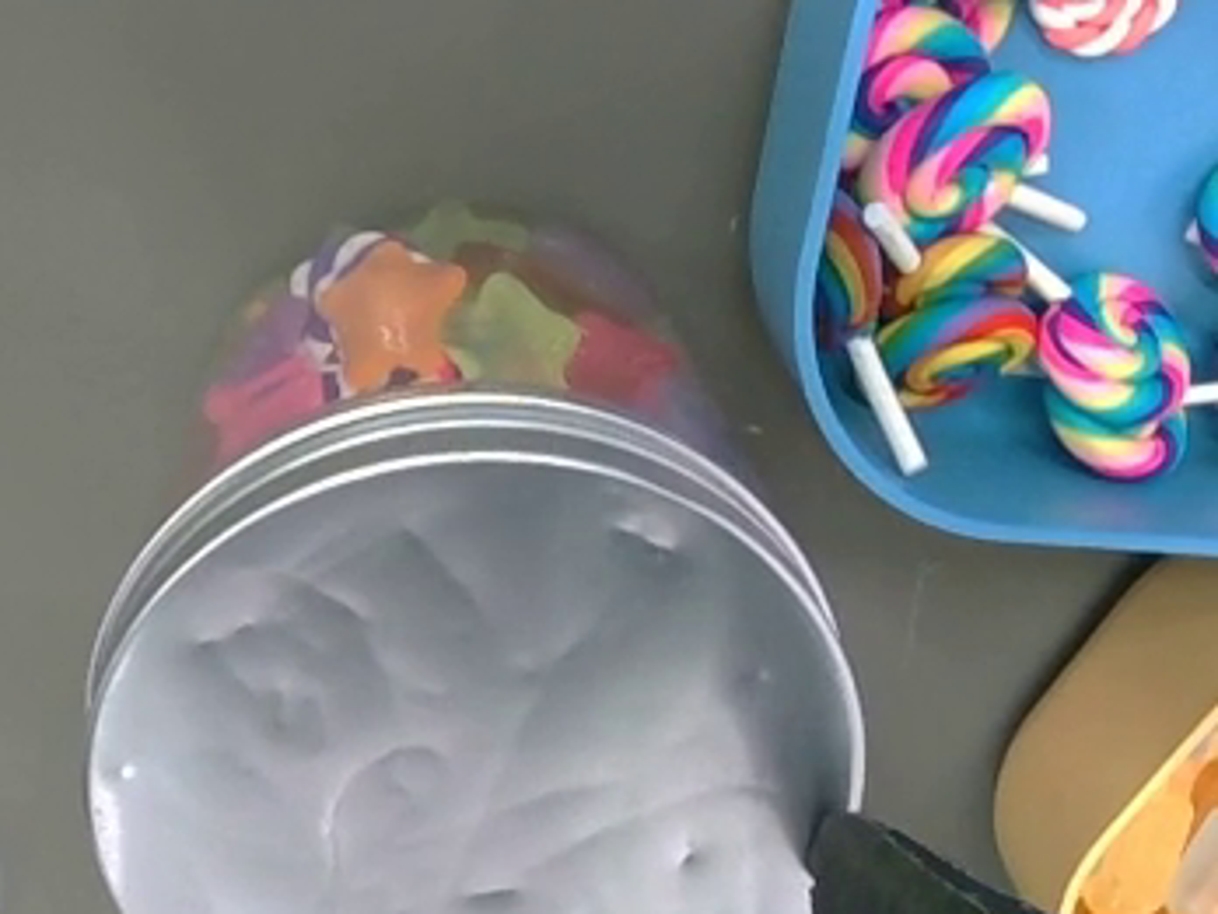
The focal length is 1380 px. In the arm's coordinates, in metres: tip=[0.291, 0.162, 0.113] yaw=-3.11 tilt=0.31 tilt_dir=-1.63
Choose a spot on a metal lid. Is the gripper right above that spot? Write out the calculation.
Metal lid: at (477, 719)
Spot straight below the gripper: (399, 849)
Gap right in the picture ≈ 0.009 m
Gap up in the picture ≈ 0.017 m
Picture right, in the arm's axes = (cos(yaw), sin(yaw)) = (cos(-3.11), sin(-3.11)) = (-1.000, -0.032)
Picture up, in the arm's axes = (-sin(yaw), cos(yaw)) = (0.032, -1.000)
Move = gap right × picture right + gap up × picture up = 0.009 × (-1.000, -0.032) + 0.017 × (0.032, -1.000) = (-0.008, -0.017) m
Target = tip + move = (0.291, 0.162) + (-0.008, -0.017) = (0.283, 0.145) m
Length of the move = √((-0.008)² + (-0.017)²) = 0.019 m
Lined up (within 0.02 m)? 0.019 < 0.02, so yes
